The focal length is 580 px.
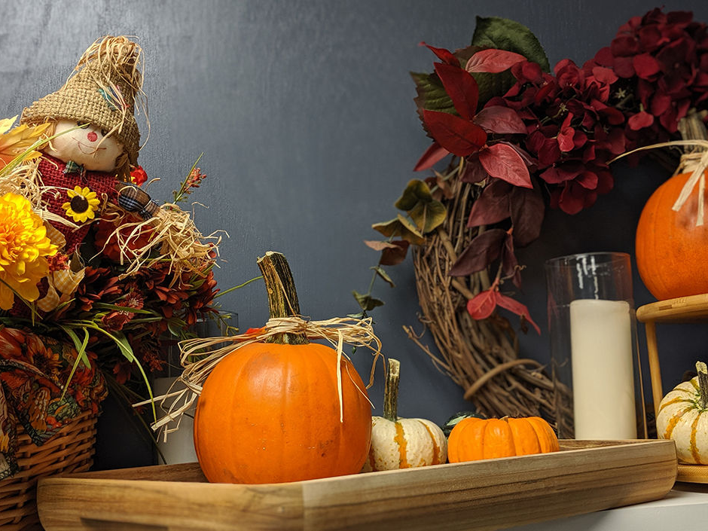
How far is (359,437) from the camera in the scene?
0.57 metres

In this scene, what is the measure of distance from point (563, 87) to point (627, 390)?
468 mm

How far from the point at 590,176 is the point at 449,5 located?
1.33ft

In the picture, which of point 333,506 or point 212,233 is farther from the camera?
point 212,233

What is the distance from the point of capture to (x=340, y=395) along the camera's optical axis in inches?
21.4

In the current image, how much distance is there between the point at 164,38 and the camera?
0.93 m

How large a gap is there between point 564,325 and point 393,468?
386 mm

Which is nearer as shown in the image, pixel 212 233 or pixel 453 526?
pixel 453 526

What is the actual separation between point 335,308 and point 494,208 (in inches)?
11.8

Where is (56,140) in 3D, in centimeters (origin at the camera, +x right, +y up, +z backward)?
(-32, 14, -63)

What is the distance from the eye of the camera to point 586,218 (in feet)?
3.44

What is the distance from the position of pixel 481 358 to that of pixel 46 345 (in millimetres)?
649

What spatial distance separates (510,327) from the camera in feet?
3.21

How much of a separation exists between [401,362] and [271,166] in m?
0.39

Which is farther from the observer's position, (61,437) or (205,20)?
(205,20)

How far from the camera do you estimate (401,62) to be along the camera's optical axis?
103 cm

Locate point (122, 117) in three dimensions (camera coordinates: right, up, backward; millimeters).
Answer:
(-264, 169, -661)

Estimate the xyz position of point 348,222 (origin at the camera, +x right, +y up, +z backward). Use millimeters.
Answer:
(-10, 72, -974)

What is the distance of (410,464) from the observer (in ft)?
2.22

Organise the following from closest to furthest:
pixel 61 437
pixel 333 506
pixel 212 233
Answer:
1. pixel 333 506
2. pixel 61 437
3. pixel 212 233

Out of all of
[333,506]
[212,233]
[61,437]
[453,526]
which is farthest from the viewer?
[212,233]

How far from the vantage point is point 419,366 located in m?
0.97

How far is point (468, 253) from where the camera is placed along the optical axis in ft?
3.05
